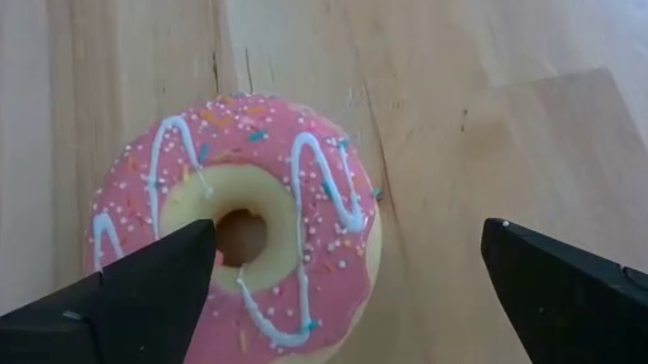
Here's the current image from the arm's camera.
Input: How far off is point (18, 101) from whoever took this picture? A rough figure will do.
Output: Estimated at 146 mm.
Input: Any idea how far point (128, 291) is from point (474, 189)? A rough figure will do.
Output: They're about 106 mm apart.
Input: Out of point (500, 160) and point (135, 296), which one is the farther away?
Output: point (500, 160)
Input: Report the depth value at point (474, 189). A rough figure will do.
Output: That's 132 mm.
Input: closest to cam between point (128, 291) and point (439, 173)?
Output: That would be point (128, 291).
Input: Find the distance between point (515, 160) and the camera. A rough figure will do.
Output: Point (515, 160) sits about 134 mm away.
